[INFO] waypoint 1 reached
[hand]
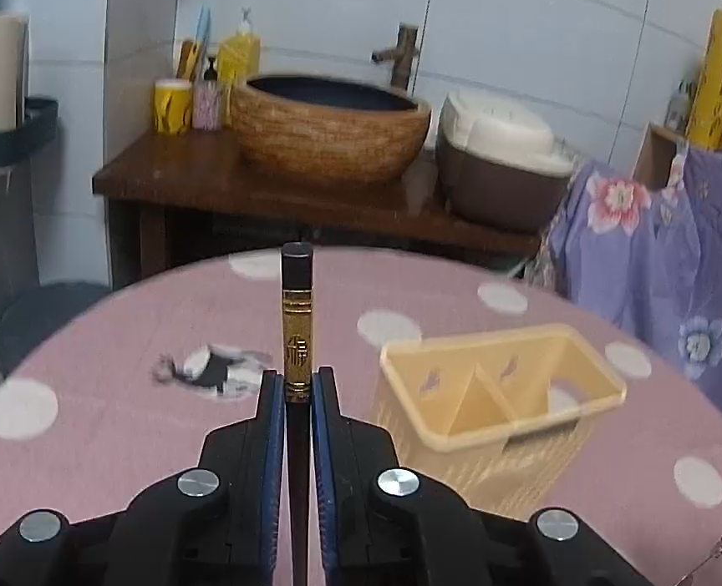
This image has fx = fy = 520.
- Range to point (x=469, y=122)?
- Approximately 780 millimetres.
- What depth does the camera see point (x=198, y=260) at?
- It's 995 millimetres away.
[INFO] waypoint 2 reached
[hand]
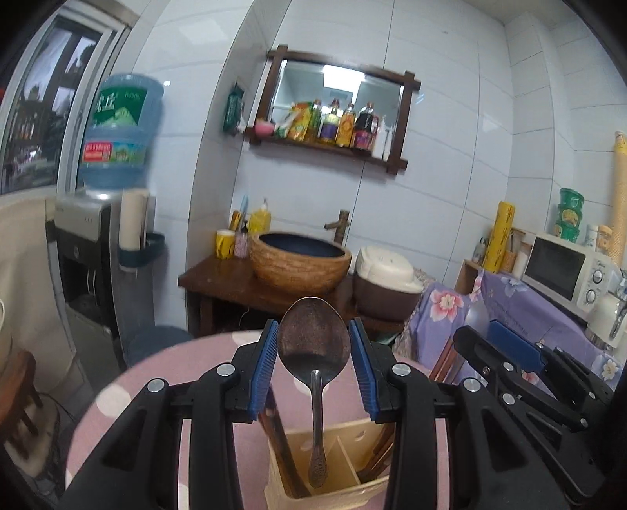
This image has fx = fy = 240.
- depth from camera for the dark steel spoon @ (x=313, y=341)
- Its depth is about 123 millimetres.
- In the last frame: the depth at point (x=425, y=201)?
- I'd say 1094 millimetres.
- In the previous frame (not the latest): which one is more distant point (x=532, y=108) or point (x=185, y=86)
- That would be point (x=532, y=108).
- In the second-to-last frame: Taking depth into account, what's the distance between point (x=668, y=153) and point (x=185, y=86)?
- I'd say 1224 millimetres.
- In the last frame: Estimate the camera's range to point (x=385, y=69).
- Around 863 millimetres.
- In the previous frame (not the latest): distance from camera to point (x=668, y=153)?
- It's about 1162 millimetres away.
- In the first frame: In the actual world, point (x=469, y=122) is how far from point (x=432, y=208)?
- It's about 169 millimetres.
